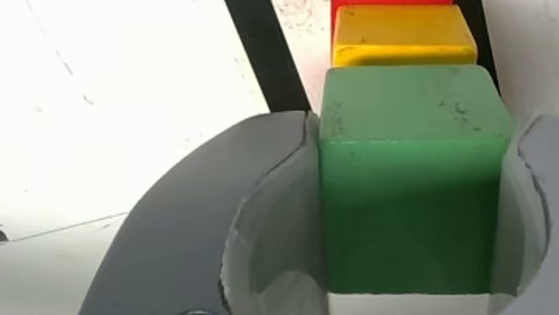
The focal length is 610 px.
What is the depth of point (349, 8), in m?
0.197
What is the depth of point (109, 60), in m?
0.261
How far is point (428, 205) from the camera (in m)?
0.117
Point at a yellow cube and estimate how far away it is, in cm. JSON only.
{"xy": [374, 35], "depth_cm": 17.5}
